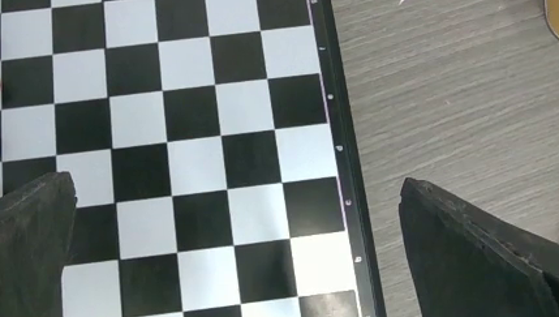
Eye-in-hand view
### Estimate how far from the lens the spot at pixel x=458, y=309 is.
In camera coordinates, the spot at pixel x=458, y=309 has a depth of 11.5 cm.

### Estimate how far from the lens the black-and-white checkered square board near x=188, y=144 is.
In camera coordinates, the black-and-white checkered square board near x=188, y=144 has a depth of 32.7 cm.

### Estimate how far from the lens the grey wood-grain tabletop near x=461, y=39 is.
In camera coordinates, the grey wood-grain tabletop near x=461, y=39 has a depth of 37.0 cm.

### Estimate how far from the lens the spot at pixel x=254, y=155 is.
In camera coordinates, the spot at pixel x=254, y=155 has a depth of 32.8 cm.

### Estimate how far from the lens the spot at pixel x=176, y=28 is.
In camera coordinates, the spot at pixel x=176, y=28 has a depth of 34.1 cm.

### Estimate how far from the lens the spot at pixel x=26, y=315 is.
In camera coordinates, the spot at pixel x=26, y=315 has a depth of 11.7 cm.

